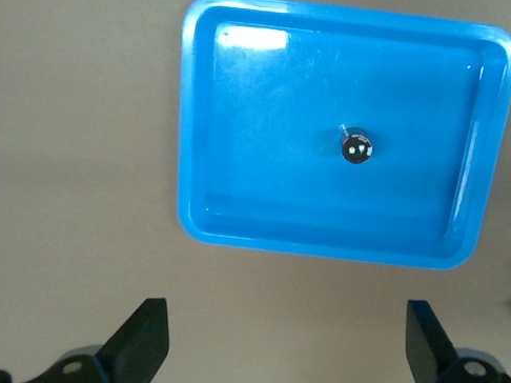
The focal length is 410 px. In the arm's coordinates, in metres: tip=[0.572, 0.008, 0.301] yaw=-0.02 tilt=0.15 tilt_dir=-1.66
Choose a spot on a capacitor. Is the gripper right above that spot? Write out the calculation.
Capacitor: pixel (355, 145)
Going straight down, the gripper lands at: (305, 160)
Gap right in the image ≈ 0.052 m
Gap up in the image ≈ 0.025 m
Image right, in the arm's axes = (cos(yaw), sin(yaw)) = (cos(-0.02), sin(-0.02)) = (1.000, -0.020)
Image up, in the arm's axes = (-sin(yaw), cos(yaw)) = (0.020, 1.000)
Move = gap right * image right + gap up * image up = 0.052 * (1.000, -0.020) + 0.025 * (0.020, 1.000) = (0.052, 0.024) m
Goal = tip + move = (0.572, 0.008) + (0.052, 0.024) = (0.624, 0.032) m
Length of the move = sqrt(0.052^2 + 0.024^2) = 0.057 m
Lined up (within 0.02 m)? 0.057 >= 0.02, so no
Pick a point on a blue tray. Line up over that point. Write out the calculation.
Blue tray: pixel (321, 238)
Going straight down, the gripper lands at: (305, 160)
Gap right in the image ≈ 0.016 m
Gap up in the image ≈ -0.089 m
Image right, in the arm's axes = (cos(yaw), sin(yaw)) = (cos(-0.02), sin(-0.02)) = (1.000, -0.020)
Image up, in the arm's axes = (-sin(yaw), cos(yaw)) = (0.020, 1.000)
Move = gap right * image right + gap up * image up = 0.016 * (1.000, -0.020) + (-0.089) * (0.020, 1.000) = (0.014, -0.089) m
Goal = tip + move = (0.572, 0.008) + (0.014, -0.089) = (0.586, -0.081) m
Length of the move = sqrt(0.014^2 + (-0.089)^2) = 0.090 m
Lined up already (within 0.02 m)? 0.090 >= 0.02, so no
